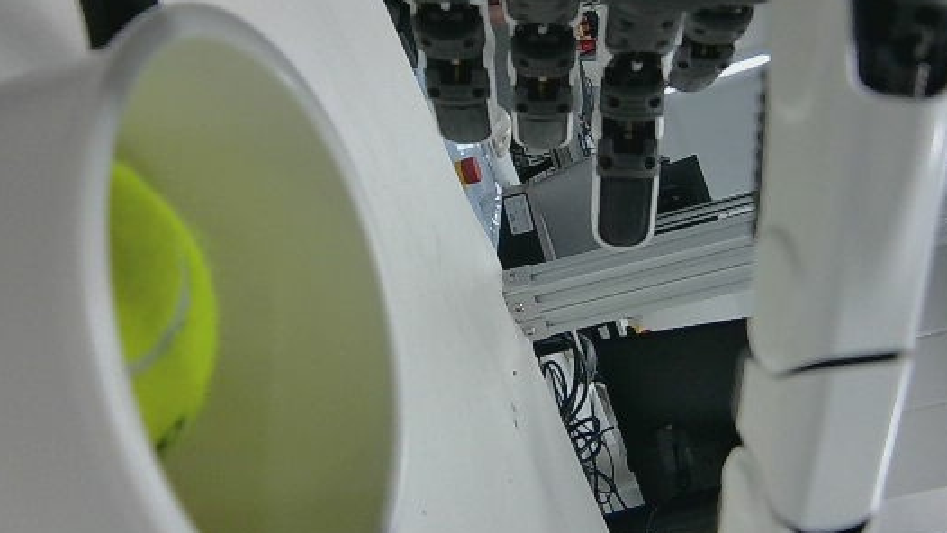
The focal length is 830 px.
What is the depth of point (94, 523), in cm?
9.5
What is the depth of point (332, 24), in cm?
45.3
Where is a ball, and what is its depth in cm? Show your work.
Pixel: (155, 319)
Edge pixels: (152, 187), (180, 429)
Size in the image = sqrt((180 - 152)**2 + (429 - 187)**2) = 244 px
Real size ~ 4.6 cm
Depth = focal length * real size / size in the image = 830 * 4.6 / 244 = 15.6 cm
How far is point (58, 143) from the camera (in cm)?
10.4
